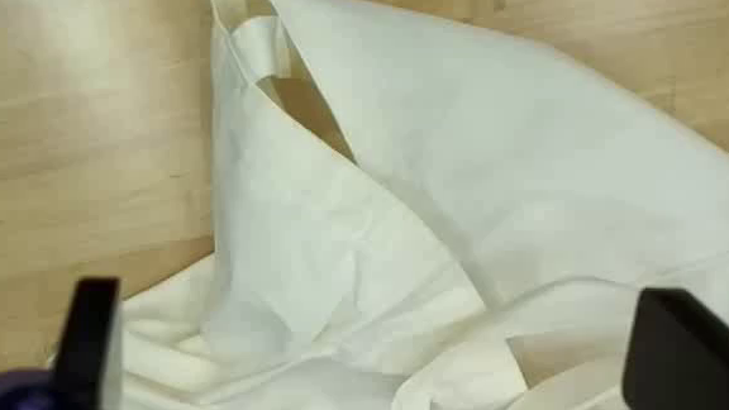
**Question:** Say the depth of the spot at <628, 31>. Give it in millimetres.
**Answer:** 458

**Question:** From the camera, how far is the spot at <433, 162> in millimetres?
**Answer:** 427

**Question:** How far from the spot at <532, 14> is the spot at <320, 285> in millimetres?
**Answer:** 163

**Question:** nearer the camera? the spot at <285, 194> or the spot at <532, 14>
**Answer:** spot at <285, 194>

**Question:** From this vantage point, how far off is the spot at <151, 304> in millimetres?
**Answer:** 462

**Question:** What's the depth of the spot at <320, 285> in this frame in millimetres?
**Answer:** 398

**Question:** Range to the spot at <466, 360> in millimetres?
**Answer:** 423

